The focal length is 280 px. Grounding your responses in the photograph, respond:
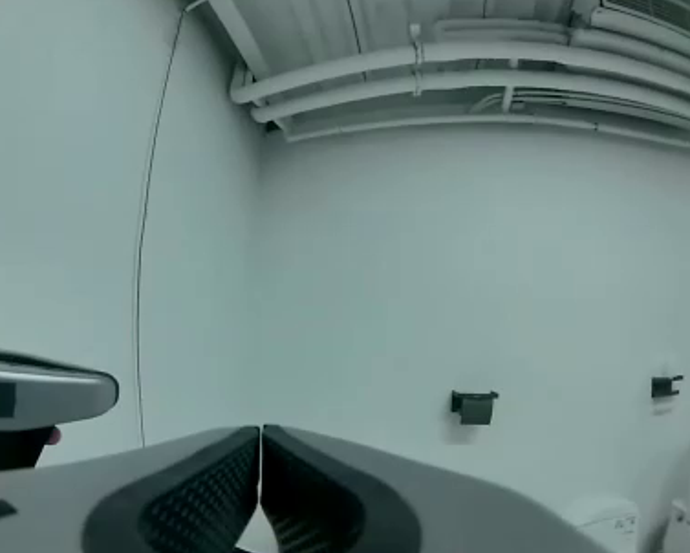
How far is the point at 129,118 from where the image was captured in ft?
2.199

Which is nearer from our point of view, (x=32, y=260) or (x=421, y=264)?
(x=32, y=260)

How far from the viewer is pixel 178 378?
87.3cm

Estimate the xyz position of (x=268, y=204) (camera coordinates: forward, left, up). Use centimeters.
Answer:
(164.6, 46.2, 45.8)

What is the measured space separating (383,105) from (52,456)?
2.331 m

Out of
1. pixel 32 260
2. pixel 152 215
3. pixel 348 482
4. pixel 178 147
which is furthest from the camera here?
pixel 178 147

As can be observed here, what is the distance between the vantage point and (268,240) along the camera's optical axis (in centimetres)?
157.4

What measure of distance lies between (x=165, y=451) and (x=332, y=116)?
6.793 feet

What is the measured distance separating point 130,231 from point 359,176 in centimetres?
124.8

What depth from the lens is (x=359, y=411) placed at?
1.250 metres

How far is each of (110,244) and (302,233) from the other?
41.05 inches

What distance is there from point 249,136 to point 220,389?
1.496 m

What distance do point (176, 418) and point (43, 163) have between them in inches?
38.15

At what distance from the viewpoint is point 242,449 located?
0.272 ft

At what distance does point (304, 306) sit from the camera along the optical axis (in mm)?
1432

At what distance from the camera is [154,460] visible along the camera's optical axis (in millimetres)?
57

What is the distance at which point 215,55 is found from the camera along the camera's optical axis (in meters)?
1.183

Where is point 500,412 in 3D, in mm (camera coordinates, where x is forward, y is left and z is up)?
(1158, -730, -590)

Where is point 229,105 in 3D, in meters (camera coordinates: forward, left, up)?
(1.332, 0.595, 0.986)

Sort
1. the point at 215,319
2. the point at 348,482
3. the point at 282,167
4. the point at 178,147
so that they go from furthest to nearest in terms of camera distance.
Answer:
the point at 282,167, the point at 215,319, the point at 178,147, the point at 348,482

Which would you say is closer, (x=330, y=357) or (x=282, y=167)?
(x=330, y=357)

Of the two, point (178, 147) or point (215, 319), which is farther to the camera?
point (215, 319)

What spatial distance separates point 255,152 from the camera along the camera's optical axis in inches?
64.21
